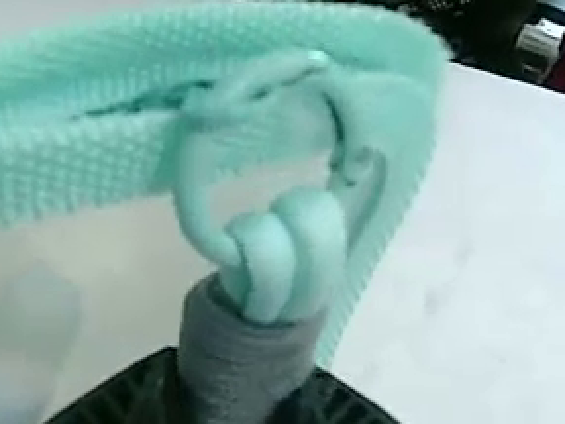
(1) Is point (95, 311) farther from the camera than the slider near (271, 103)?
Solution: Yes
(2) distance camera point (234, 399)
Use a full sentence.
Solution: As far as I can tell, point (234, 399) is 13.2 cm from the camera.
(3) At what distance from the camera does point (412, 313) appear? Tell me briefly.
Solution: The range from the camera to point (412, 313) is 32.8 cm.
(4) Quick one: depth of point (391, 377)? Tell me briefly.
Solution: Point (391, 377) sits 30.9 cm from the camera.
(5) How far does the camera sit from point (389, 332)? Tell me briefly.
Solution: Looking through the camera, point (389, 332) is about 32.1 cm away.
